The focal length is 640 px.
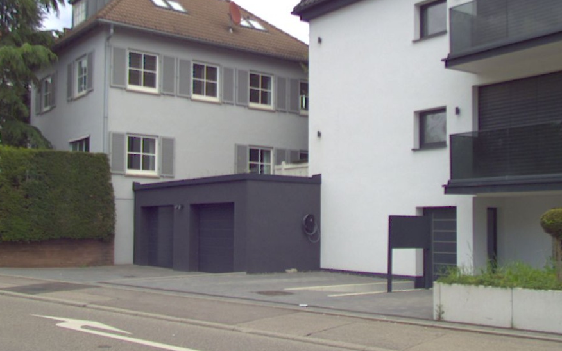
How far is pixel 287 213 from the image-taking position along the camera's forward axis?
1751 centimetres

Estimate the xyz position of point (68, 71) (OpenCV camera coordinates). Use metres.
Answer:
(-8.21, -3.89, 24.18)

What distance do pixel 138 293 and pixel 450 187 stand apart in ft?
24.6

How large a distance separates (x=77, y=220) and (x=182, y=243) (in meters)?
3.66

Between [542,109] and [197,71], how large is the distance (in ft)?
52.7

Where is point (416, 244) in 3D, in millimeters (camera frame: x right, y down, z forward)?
(2757, 1408, 13430)

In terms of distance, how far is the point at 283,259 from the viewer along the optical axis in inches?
680

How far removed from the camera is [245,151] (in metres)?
25.2

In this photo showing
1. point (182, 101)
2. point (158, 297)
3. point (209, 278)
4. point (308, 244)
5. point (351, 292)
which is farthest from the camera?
point (182, 101)

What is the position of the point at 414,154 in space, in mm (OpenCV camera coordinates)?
(3193, -488, 15877)

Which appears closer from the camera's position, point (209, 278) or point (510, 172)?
point (510, 172)

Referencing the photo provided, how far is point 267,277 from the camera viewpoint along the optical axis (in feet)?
52.3

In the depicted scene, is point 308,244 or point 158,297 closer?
point 158,297

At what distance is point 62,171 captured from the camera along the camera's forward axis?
19.9 meters

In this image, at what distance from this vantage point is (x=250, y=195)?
16732mm

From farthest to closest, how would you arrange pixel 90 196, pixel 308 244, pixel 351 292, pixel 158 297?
pixel 90 196 → pixel 308 244 → pixel 351 292 → pixel 158 297

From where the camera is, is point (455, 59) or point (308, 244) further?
point (308, 244)

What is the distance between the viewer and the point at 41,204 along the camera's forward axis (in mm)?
19288

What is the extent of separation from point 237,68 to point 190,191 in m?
7.72

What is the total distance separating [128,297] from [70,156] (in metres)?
10.1

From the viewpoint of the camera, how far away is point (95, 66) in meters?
22.2

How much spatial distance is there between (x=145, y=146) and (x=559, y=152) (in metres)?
18.5

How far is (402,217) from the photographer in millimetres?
16068
